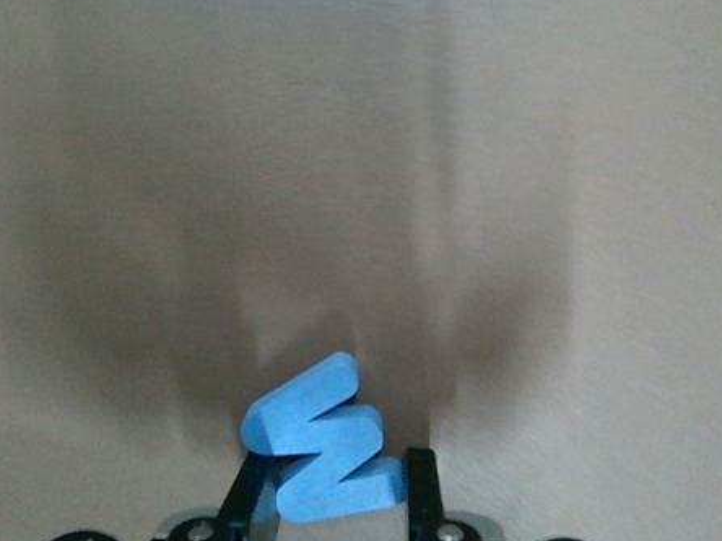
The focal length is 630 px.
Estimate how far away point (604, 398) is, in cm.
15.5
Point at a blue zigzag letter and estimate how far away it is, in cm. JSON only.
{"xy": [301, 418], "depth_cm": 14.2}
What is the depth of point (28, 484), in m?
0.162
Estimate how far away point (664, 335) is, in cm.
15.2
